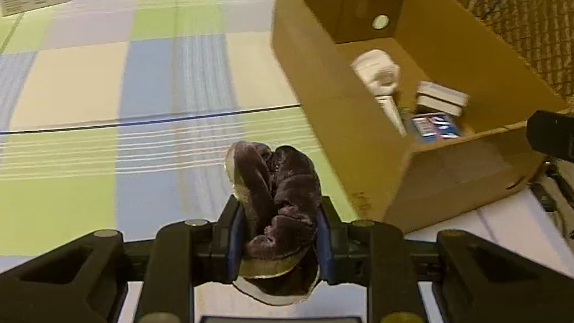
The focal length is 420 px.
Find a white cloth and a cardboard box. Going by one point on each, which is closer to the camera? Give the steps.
White cloth: pixel (374, 65), depth ≈ 47.6 cm
Cardboard box: pixel (396, 178), depth ≈ 31.1 cm
Compare the depths: 31.1 < 47.6
Closer to the camera: cardboard box
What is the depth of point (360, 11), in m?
0.60
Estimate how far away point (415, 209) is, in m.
0.35
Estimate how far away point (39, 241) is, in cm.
32.9
